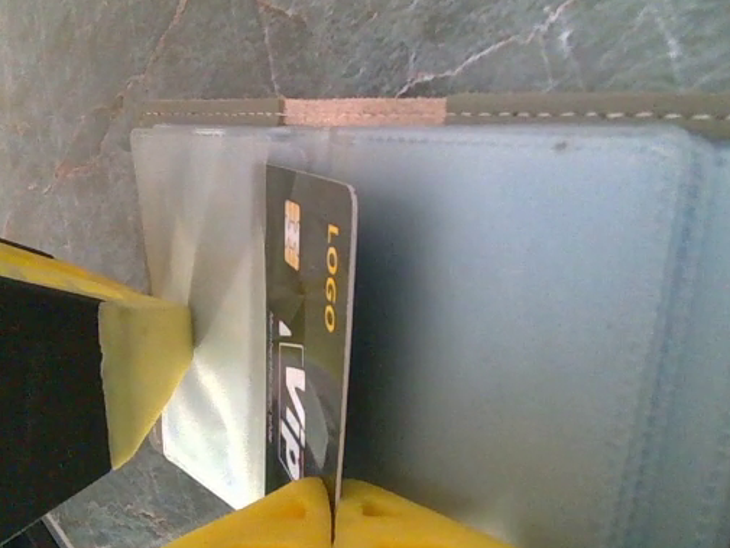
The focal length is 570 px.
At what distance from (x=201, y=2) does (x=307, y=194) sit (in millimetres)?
81

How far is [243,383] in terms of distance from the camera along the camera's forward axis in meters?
0.128

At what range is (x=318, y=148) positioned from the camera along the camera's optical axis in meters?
0.106

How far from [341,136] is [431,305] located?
3.5cm

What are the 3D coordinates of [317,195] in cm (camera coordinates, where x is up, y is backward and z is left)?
(1.2, -8.8, 0.7)

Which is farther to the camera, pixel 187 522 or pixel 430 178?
pixel 187 522

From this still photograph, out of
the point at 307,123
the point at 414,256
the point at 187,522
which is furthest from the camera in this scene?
the point at 187,522

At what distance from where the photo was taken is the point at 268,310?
113mm

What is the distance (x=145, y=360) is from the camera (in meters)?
0.118

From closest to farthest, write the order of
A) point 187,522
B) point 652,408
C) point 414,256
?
point 652,408 → point 414,256 → point 187,522

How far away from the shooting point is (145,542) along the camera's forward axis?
20.4 centimetres

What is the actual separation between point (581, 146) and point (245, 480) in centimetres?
10.7

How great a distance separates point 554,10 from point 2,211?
0.321 meters

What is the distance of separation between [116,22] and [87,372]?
0.125 metres

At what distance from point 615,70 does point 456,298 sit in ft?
0.121

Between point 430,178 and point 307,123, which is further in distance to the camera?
point 307,123

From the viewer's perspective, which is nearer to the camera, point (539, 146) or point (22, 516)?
point (539, 146)

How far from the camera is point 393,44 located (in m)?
0.100

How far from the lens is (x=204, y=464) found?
14.9 centimetres

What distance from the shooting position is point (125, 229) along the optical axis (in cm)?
18.7

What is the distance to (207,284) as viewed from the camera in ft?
0.452

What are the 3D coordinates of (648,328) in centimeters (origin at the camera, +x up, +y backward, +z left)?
(-0.6, -6.5, -3.2)

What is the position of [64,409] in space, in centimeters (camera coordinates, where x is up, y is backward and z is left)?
(-2.6, -10.3, 5.7)
